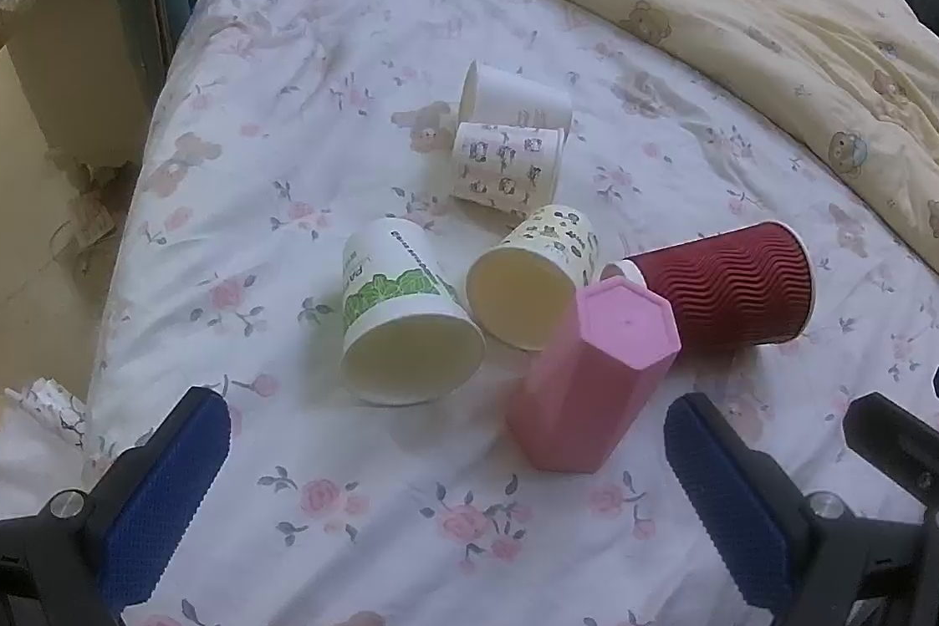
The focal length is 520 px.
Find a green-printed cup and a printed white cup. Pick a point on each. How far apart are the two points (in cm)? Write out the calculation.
Green-printed cup: at (401, 322), depth ≈ 22.4 cm
Printed white cup: at (507, 171), depth ≈ 33.5 cm
Difference in the image plane ≈ 10.2 cm
Depth difference = 33.5 − 22.4 = 11.1 cm
Total distance = √(difference in the image plane² + depth difference²) = √(10.2² + 11.1²) = 15.1 cm
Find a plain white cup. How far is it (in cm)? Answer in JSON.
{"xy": [514, 100], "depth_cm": 37.8}
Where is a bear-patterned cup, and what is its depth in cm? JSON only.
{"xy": [539, 276], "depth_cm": 27.2}
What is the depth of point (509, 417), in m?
0.27
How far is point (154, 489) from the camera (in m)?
0.07
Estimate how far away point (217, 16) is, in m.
0.48
